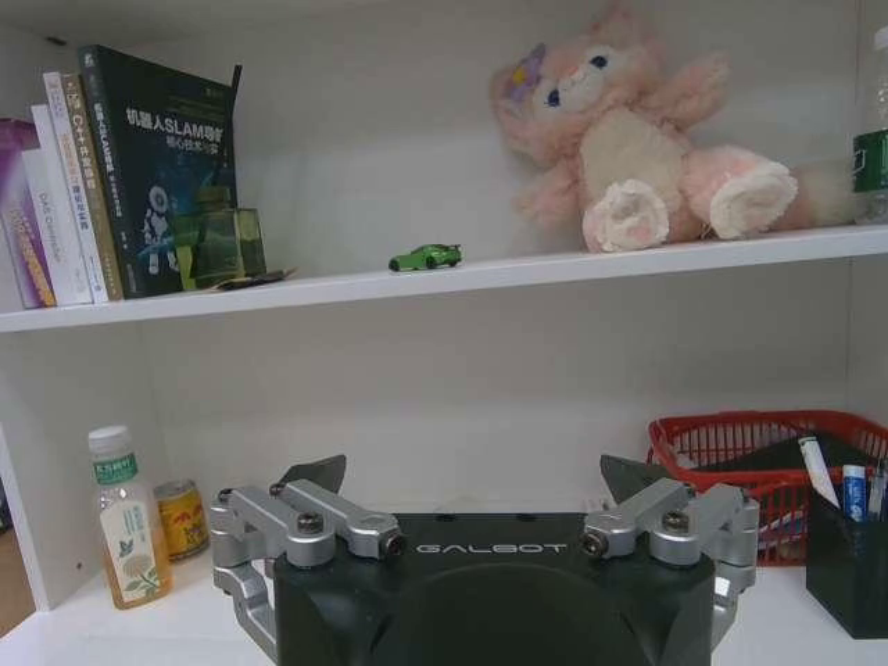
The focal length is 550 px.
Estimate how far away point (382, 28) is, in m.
0.67
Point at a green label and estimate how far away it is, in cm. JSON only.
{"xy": [117, 471], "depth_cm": 59.9}
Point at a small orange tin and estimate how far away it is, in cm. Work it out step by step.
Position in the image: (182, 516)
Edge pixels: (174, 482), (191, 555)
Span in the image = sqrt((191 - 174)**2 + (555 - 482)**2) = 75 px
Physical span ~ 9.7 cm
Depth = focal length * physical span / span in the image = 550 * 9.7 / 75 = 71.1 cm
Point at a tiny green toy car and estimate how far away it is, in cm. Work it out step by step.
Position in the image: (426, 257)
Edge pixels: (389, 262), (461, 253)
Span in the image = sqrt((461 - 389)**2 + (262 - 253)**2) = 73 px
Physical span ~ 7.8 cm
Depth = focal length * physical span / span in the image = 550 * 7.8 / 73 = 58.8 cm
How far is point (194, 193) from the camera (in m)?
0.67
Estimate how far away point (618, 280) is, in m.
0.69
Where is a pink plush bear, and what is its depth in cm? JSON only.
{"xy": [641, 140], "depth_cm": 55.4}
